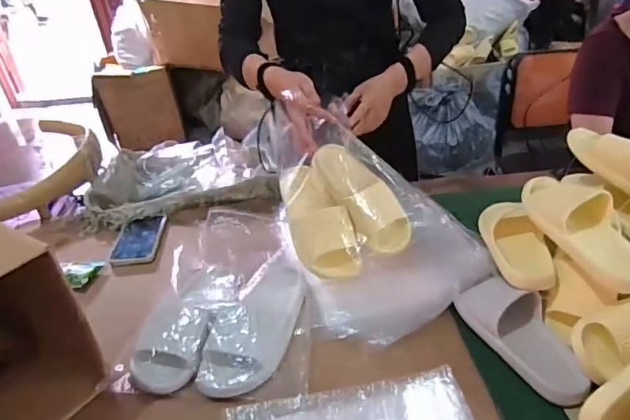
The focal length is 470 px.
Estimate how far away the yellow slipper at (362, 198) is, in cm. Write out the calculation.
Edge pixels: (329, 144), (399, 252)
Physical size parallel to the image plane ≈ 24.1 cm
Apparent size = √((399 − 329)² + (252 − 144)²) = 129 px
Depth = focal length × physical size ÷ apparent size = 470 × 24.1 ÷ 129 = 87.8 cm
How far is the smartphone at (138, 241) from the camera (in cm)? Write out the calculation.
Edge pixels: (111, 266), (166, 217)
Physical size parallel to the image plane ≈ 15.2 cm
Apparent size = √((166 − 111)² + (266 − 217)²) = 74 px
Depth = focal length × physical size ÷ apparent size = 470 × 15.2 ÷ 74 = 96.5 cm
